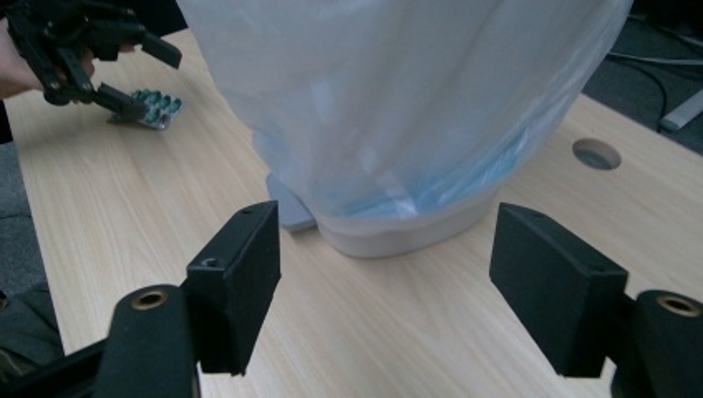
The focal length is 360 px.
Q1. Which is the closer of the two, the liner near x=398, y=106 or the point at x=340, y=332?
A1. the liner near x=398, y=106

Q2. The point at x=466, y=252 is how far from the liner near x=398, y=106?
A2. 19.1 cm

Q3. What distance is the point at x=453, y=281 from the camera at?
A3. 30.6 cm

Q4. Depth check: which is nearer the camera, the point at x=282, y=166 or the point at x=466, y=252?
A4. the point at x=282, y=166

